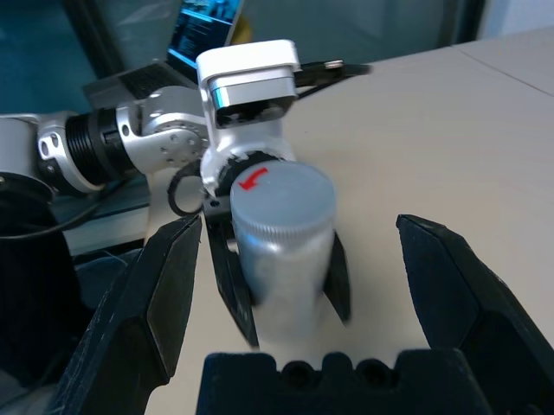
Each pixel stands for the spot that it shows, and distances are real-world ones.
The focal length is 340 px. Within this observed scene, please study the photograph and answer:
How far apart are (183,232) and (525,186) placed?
398mm

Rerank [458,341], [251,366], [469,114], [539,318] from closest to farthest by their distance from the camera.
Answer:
[251,366], [458,341], [539,318], [469,114]

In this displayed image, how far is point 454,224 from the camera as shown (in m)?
0.339

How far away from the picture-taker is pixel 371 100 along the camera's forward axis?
570mm

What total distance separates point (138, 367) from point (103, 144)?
247mm

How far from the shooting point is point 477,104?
0.511 m

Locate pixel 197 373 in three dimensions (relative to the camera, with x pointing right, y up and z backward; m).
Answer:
(-0.057, -0.128, -0.262)

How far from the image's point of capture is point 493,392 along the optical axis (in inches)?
2.91

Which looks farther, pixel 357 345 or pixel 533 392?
pixel 357 345

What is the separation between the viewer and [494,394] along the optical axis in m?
0.073

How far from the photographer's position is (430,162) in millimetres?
420

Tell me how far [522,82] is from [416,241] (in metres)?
0.604

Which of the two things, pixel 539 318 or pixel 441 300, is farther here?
pixel 539 318

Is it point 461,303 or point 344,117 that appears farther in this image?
point 344,117

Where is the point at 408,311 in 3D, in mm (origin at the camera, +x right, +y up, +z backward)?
(111, -85, -277)

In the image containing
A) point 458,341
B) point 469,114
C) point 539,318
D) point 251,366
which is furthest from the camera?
point 469,114

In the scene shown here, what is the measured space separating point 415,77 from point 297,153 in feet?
1.017

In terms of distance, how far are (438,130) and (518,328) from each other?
46.0 centimetres

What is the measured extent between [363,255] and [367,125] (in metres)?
0.254

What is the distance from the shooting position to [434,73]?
62.0 cm

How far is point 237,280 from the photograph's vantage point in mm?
193

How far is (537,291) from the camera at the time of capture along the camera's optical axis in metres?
0.273

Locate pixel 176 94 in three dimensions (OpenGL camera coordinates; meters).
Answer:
(-0.079, 0.094, -0.282)
